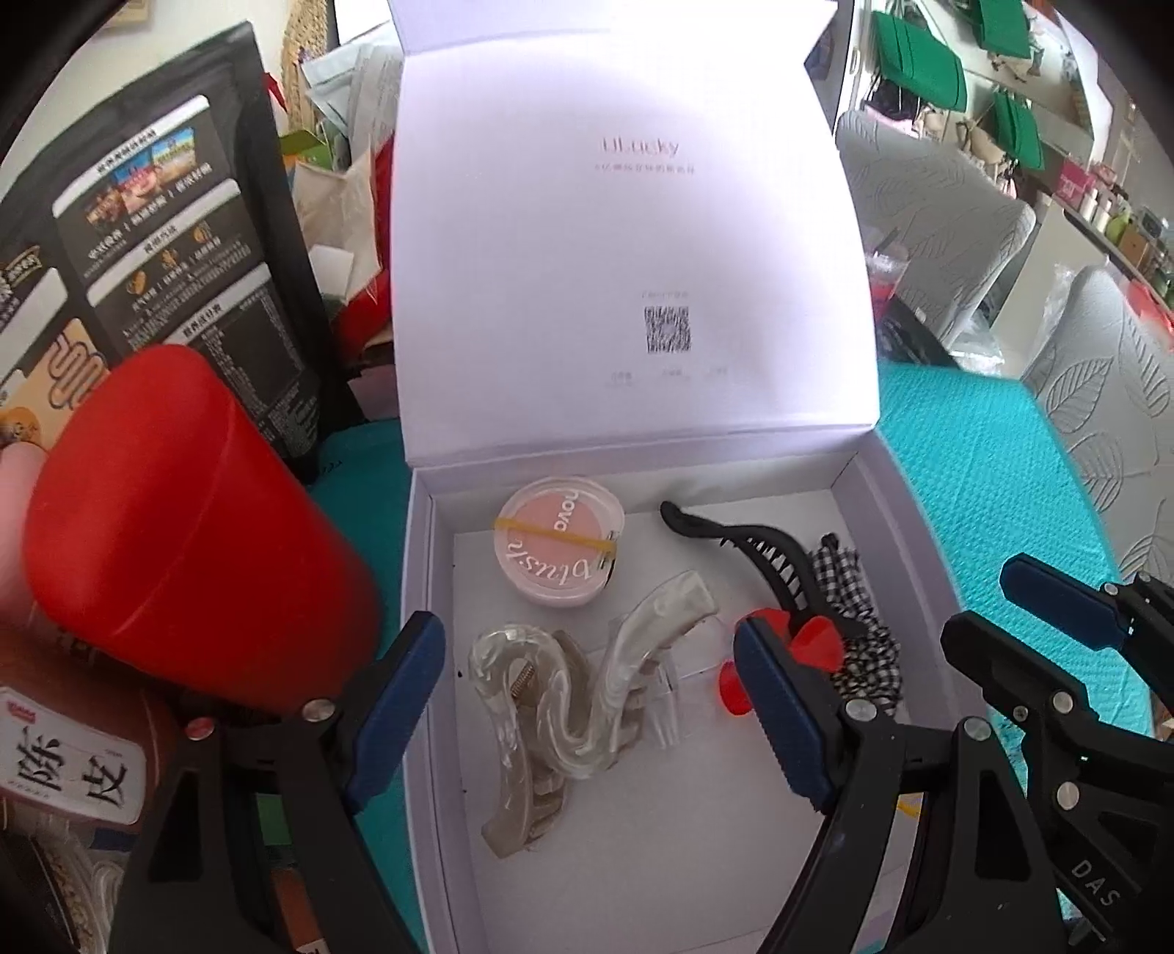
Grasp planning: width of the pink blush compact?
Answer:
0.05m
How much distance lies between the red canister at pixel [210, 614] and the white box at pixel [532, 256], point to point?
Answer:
0.17m
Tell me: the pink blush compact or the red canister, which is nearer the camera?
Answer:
the red canister
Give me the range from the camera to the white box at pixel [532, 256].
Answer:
0.16m
